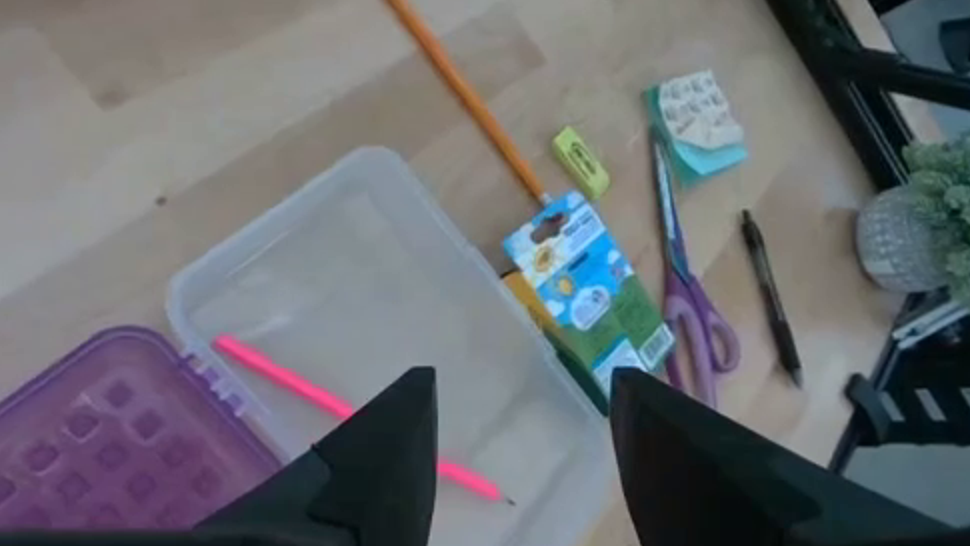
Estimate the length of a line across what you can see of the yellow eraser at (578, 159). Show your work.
Physical span ≈ 4.8 cm
Endpoints: (558, 133), (603, 192)
Span in pixels = √((603 − 558)² + (192 − 133)²) = 74 px
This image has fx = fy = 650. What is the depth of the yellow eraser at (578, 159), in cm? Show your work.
Distance from the camera = focal length × physical span ÷ span in pixels = 650 × 4.8 ÷ 74 = 42.2 cm
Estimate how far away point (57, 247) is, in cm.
26.5
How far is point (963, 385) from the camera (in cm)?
67.6
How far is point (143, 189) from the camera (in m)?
0.29
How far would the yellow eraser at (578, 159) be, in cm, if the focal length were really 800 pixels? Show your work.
Distance from the camera = focal length × physical span ÷ span in pixels = 800 × 4.8 ÷ 74 = 51.9 cm
